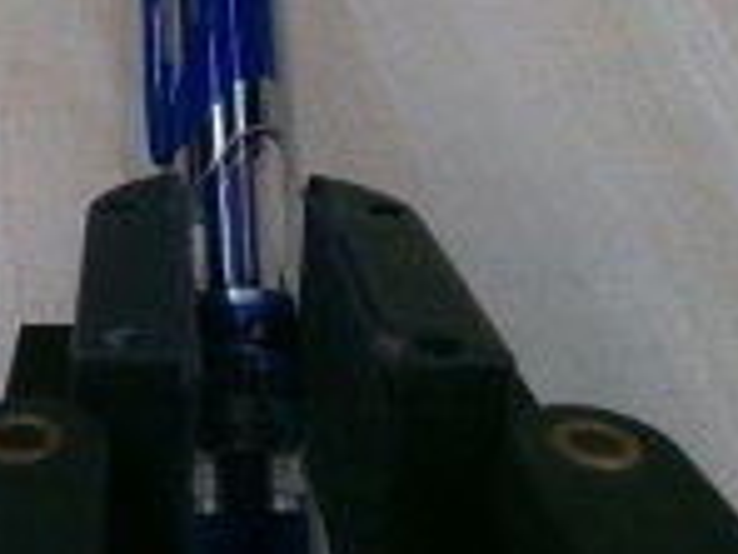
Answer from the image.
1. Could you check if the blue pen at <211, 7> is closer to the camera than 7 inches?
yes
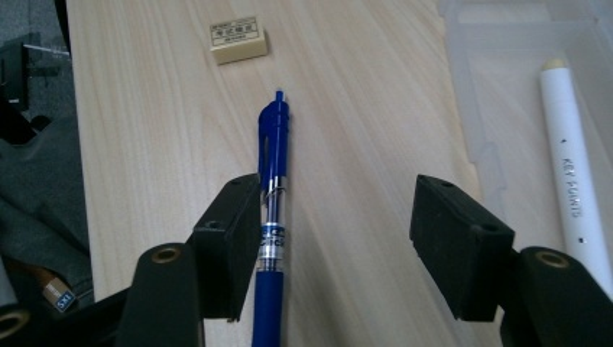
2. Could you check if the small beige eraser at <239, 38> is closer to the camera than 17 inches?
yes
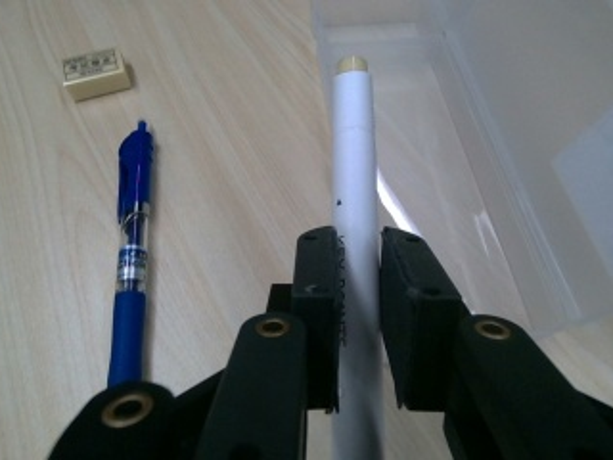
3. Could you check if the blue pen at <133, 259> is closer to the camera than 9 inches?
yes
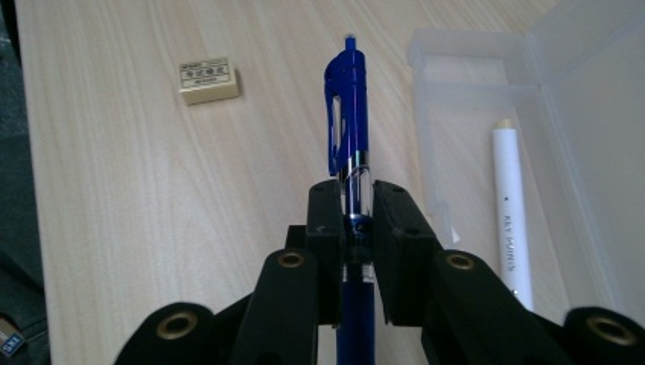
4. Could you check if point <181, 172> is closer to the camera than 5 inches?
no
